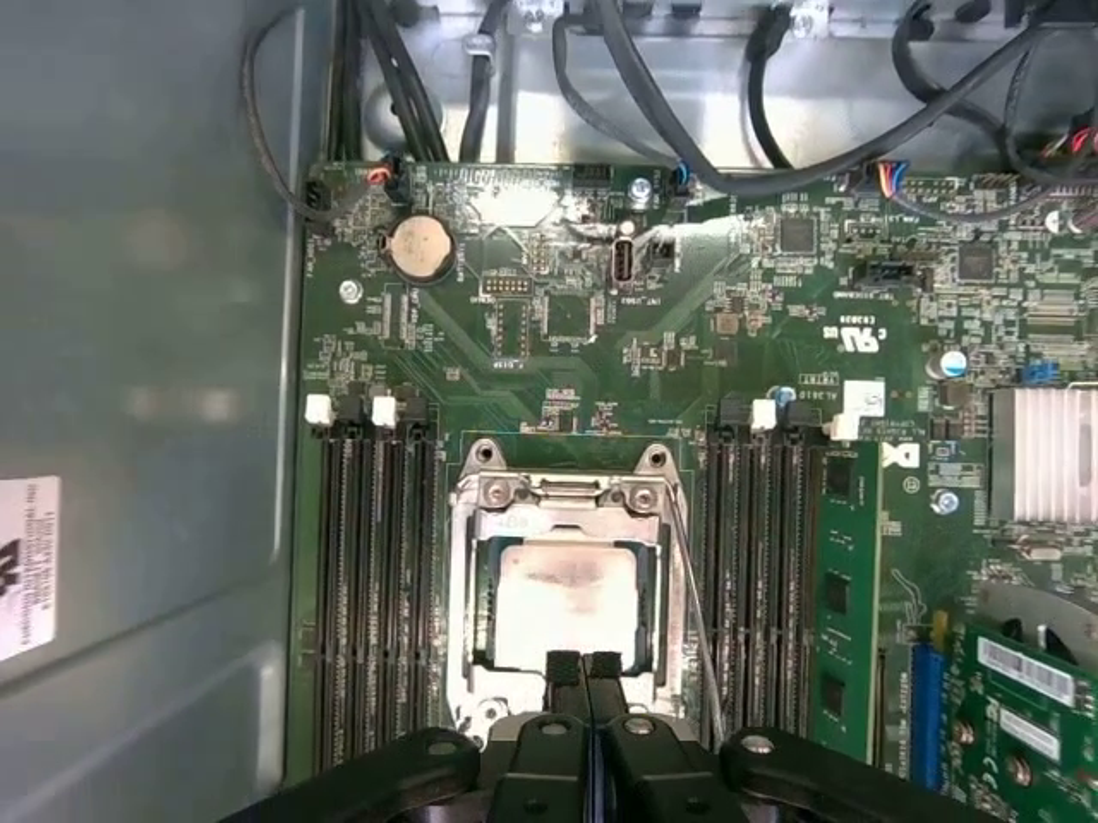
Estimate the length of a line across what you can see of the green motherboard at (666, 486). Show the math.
Actual span ≈ 22.9 cm
Opposite edges: (297, 473), (1023, 500)
Span in pixels = √((1023 − 297)² + (500 − 473)²) = 727 px
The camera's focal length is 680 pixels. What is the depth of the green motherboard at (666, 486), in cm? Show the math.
Distance = focal length × actual span ÷ span in pixels = 680 × 22.9 ÷ 727 = 21.4 cm
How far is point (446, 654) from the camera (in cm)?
22.0
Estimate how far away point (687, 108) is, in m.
0.238
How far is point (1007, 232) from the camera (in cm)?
21.9
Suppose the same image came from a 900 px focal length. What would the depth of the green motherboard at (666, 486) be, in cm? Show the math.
Distance = focal length × actual span ÷ span in pixels = 900 × 22.9 ÷ 727 = 28.3 cm
